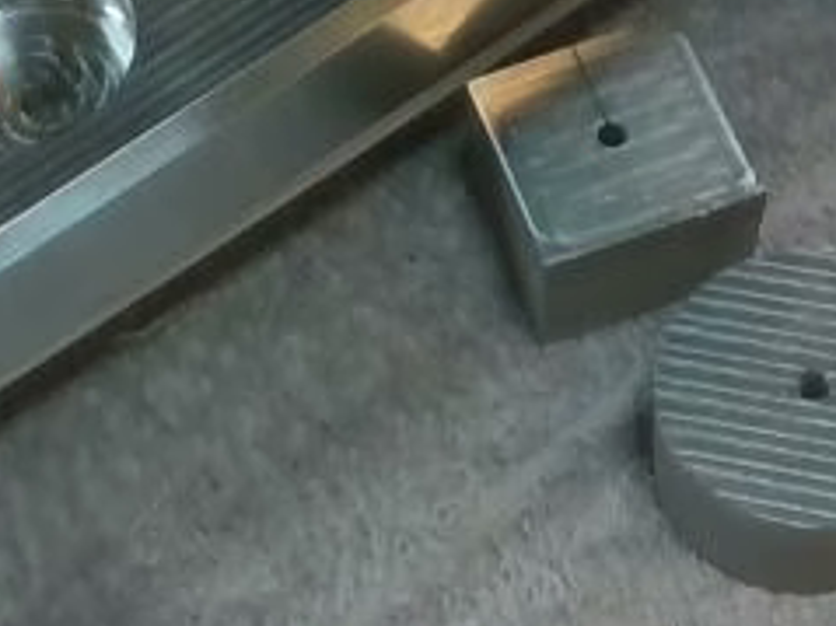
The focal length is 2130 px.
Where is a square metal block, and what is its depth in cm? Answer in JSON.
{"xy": [617, 180], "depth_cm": 35.5}
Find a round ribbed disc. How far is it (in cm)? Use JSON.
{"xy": [813, 375], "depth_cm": 33.7}
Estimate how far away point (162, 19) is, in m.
0.348
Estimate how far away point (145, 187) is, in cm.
34.4
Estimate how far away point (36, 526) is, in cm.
37.4
